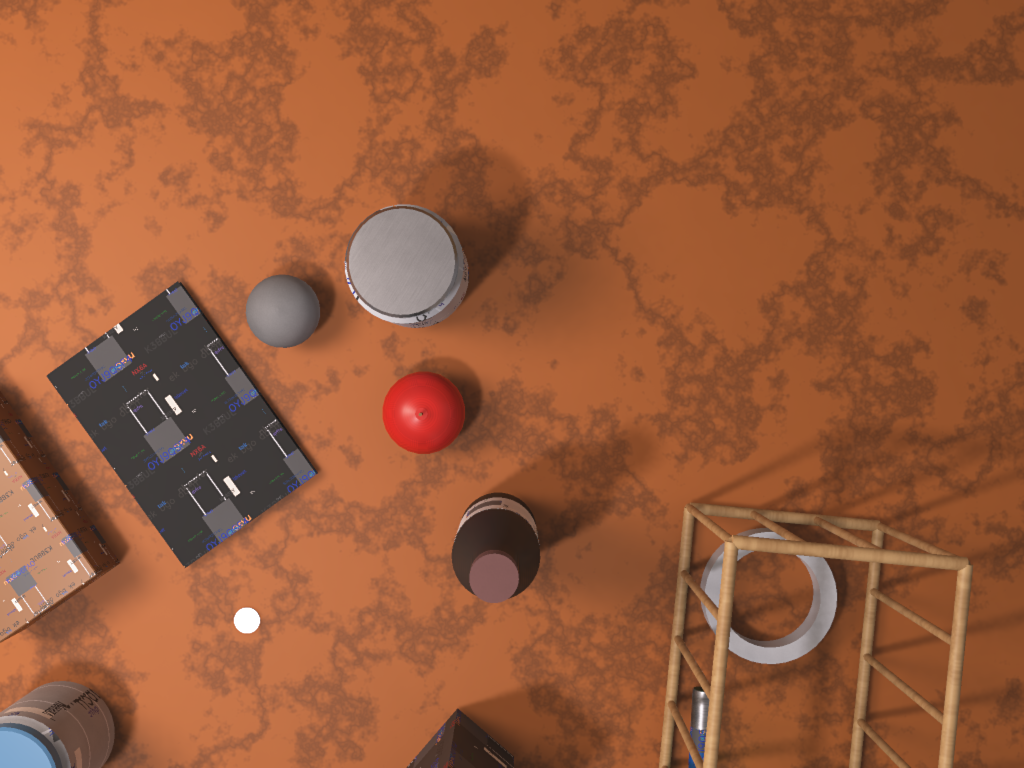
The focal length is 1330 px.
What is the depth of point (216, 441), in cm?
102.2
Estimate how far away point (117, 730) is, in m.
1.035
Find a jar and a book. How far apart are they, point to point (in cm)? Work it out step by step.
Jar: pixel (407, 266), depth ≈ 89.6 cm
Book: pixel (182, 424), depth ≈ 102.2 cm
Gap across the image ≈ 21.4 cm
Depth gap = 102.2 − 89.6 = 12.6 cm
Total distance = √(gap across the image² + depth gap²) = √(21.4² + 12.6²) = 24.8 cm
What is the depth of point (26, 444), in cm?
101.0
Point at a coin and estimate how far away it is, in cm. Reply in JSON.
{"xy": [247, 620], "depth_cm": 103.2}
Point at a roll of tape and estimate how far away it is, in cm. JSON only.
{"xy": [797, 638], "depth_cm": 101.3}
